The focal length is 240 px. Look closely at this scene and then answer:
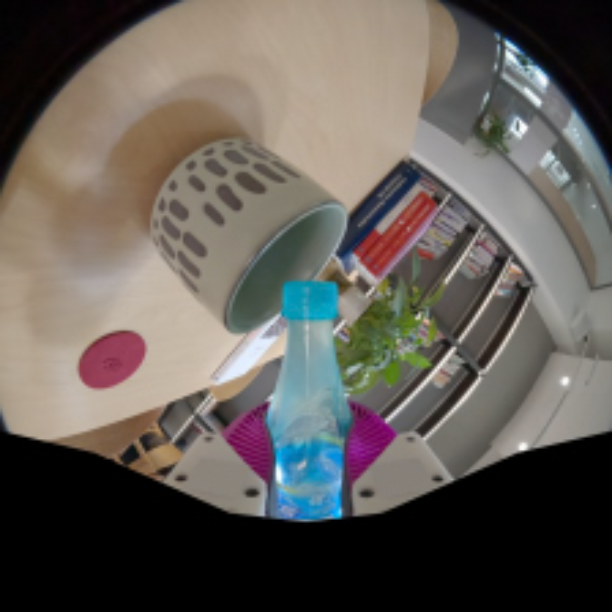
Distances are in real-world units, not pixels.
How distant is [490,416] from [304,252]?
2785mm

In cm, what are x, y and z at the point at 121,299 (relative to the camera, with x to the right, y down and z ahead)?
(-14.4, -0.5, 14.4)

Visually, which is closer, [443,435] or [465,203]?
[465,203]

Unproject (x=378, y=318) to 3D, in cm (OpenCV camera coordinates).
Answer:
(17.8, 3.2, 57.9)

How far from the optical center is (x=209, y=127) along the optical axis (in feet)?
0.341

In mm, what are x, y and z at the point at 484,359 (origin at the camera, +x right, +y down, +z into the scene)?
(1639, 497, 1694)

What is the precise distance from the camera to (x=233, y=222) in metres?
0.090

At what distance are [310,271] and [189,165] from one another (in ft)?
0.362

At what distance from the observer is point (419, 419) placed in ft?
6.266

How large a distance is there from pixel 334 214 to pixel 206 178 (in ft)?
0.234

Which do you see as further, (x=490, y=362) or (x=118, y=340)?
(x=490, y=362)

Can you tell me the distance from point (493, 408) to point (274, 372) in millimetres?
2379

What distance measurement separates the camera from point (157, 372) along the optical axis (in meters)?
0.264

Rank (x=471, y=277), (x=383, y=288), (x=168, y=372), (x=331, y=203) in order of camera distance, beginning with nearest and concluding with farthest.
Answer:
(x=331, y=203), (x=168, y=372), (x=383, y=288), (x=471, y=277)

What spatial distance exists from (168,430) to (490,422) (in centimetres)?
397.7

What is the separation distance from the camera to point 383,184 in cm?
40.2

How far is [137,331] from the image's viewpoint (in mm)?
185

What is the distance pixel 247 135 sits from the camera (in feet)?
0.431

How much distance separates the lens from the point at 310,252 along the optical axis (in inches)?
6.54

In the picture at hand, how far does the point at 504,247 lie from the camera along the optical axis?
62.09 inches

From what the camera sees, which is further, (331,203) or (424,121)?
(424,121)

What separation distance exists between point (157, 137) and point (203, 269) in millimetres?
84

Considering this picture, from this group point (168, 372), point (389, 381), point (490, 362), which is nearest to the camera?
point (168, 372)
